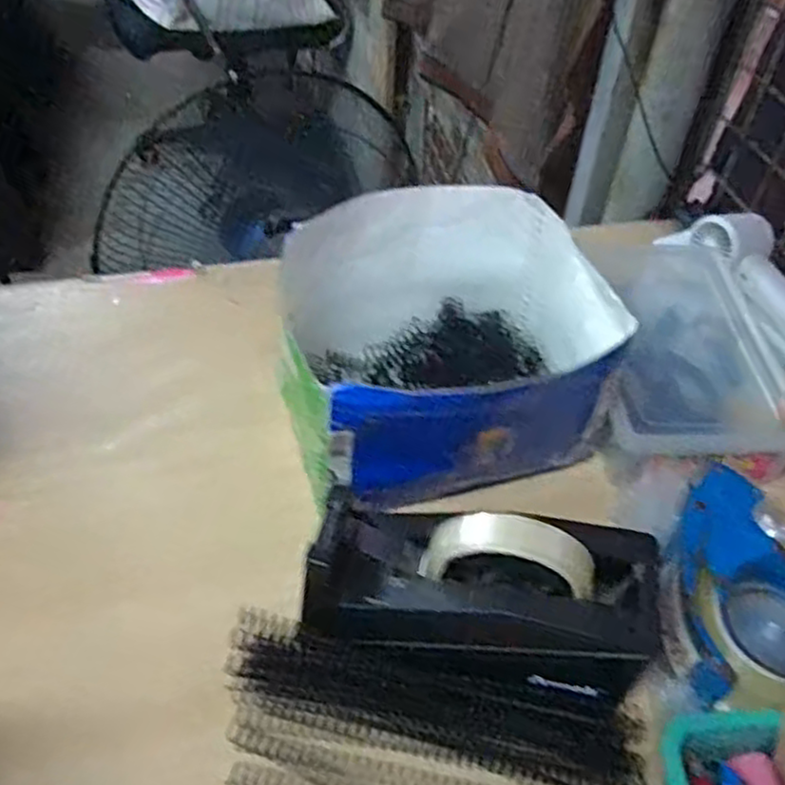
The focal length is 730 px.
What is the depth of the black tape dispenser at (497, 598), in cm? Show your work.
Edges: (306, 557), (659, 625)
True size: about 20.2 cm
Apparent size = sqrt((659 - 306)^2 + (625 - 557)^2) = 359 px
Depth = focal length * true size / apparent size = 730 * 20.2 / 359 = 41.1 cm
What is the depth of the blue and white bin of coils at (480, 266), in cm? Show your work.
Edges: (284, 333), (635, 333)
True size: about 25.6 cm
Apparent size = 635 - 284 = 351 px
Depth = focal length * true size / apparent size = 730 * 25.6 / 351 = 53.2 cm
